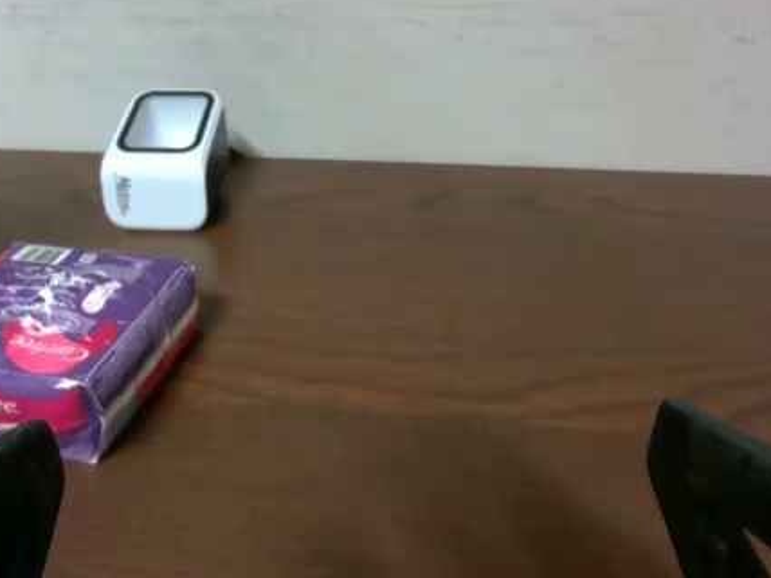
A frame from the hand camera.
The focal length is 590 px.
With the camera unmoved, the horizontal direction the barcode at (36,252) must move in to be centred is right.
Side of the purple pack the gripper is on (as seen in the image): right
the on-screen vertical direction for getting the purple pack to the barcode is up
